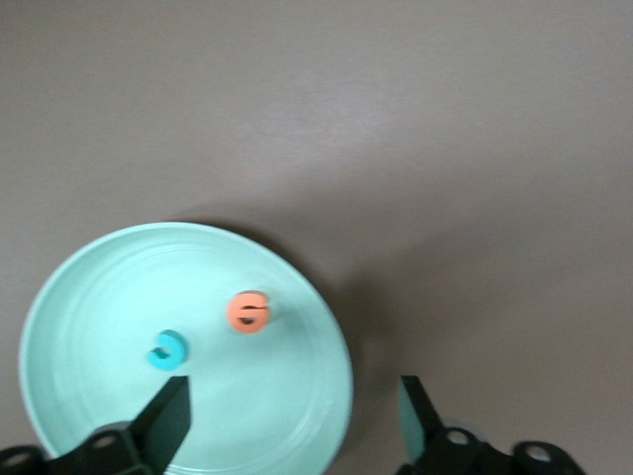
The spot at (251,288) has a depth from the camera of 0.231 m.
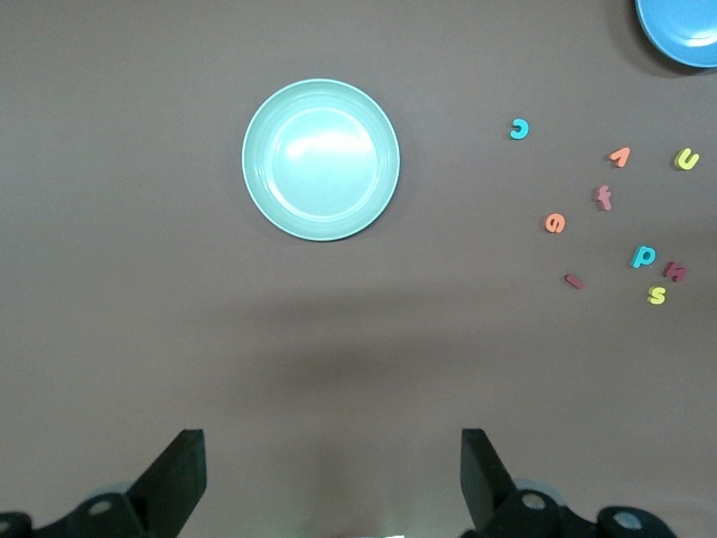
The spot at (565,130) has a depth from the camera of 0.566 m.
